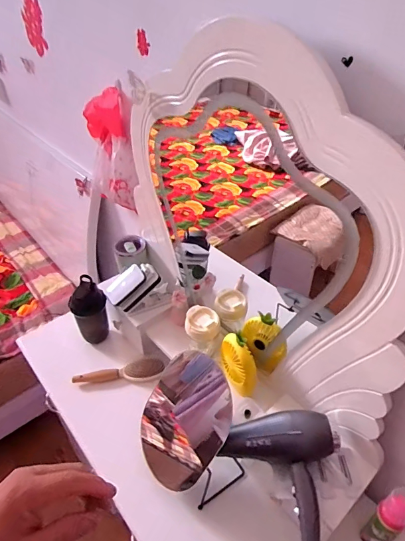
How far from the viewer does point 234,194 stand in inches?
70.43

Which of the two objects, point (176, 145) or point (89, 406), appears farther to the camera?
point (176, 145)

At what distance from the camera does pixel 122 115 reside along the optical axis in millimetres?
832

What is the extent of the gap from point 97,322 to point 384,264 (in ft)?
2.349

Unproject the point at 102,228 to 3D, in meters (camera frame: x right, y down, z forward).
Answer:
(-0.323, -0.136, 1.199)

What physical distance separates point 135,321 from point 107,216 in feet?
1.380

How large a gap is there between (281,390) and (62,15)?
1.114 m

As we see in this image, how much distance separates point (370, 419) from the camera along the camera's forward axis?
59.3 cm

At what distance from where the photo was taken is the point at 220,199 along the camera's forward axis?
1748 mm

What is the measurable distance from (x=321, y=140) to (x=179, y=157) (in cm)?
174.2

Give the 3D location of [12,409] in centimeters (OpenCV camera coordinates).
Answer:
(-66.5, 48.8, 130.2)

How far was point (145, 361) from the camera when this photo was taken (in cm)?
91.8

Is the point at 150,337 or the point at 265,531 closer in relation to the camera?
the point at 265,531

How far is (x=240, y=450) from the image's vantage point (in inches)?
24.44

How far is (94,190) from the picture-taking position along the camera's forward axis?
42.83 inches

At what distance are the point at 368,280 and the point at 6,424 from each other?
1.339 m

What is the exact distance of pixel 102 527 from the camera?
1.124 m

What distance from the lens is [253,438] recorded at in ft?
2.013

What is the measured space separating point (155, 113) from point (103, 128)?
21.7 centimetres

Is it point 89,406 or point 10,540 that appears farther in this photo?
point 89,406

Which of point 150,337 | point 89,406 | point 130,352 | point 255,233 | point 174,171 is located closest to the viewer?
point 150,337

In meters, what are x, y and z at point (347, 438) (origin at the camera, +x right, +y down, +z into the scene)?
(0.254, 0.294, 0.648)

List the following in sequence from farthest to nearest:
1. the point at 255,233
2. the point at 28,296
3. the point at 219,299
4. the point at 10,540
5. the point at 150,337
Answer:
the point at 255,233 → the point at 28,296 → the point at 150,337 → the point at 219,299 → the point at 10,540
